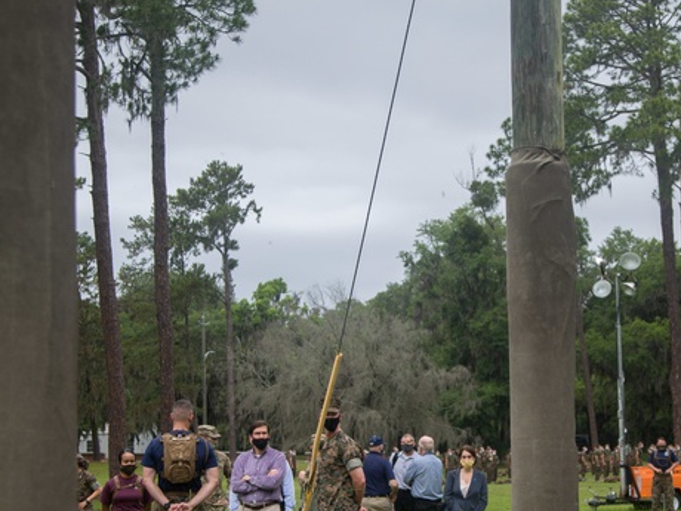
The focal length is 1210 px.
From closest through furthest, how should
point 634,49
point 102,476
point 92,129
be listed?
point 92,129
point 634,49
point 102,476

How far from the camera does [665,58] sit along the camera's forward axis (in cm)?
5476

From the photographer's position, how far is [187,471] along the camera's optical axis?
12.5 m

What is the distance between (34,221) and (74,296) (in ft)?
0.63

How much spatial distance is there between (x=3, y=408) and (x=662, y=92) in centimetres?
5519

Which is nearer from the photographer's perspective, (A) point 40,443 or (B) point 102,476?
(A) point 40,443

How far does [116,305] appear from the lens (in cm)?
2985

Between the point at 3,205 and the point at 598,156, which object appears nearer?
the point at 3,205

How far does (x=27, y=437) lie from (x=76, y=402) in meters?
0.25

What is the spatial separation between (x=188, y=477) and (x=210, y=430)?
1.87 metres

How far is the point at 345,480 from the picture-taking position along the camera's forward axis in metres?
14.6

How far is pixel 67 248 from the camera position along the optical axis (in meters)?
2.88

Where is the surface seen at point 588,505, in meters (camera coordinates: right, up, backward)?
(7.66, -7.73, -36.71)

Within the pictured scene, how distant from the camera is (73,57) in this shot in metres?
3.08

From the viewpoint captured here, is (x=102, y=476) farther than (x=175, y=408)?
Yes

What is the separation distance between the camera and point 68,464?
2.79 metres

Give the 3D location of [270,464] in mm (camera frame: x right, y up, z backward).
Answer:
(-781, -2320, -13451)

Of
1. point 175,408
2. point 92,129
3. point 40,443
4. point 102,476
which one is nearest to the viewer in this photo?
point 40,443

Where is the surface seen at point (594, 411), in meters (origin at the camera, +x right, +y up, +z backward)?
(16.37, -10.00, -76.98)

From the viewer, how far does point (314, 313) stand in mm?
75760

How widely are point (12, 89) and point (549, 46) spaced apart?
5.46 metres

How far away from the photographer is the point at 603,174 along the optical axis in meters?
57.3

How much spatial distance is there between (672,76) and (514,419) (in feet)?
167
